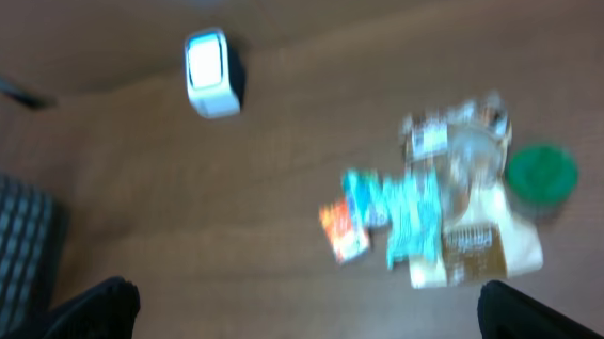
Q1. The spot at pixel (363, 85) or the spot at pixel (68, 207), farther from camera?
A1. spot at pixel (68, 207)

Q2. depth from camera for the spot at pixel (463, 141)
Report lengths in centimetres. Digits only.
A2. 44.0

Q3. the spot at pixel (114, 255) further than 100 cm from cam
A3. no

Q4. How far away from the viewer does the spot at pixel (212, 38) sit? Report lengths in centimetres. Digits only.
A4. 64.1

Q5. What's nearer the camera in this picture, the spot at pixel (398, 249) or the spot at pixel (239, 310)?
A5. spot at pixel (398, 249)

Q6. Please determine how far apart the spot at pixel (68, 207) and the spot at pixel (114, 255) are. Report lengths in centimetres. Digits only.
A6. 19.5

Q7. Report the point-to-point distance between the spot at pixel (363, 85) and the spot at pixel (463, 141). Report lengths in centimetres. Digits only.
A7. 20.9

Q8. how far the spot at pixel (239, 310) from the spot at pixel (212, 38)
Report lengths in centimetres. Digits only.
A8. 47.2

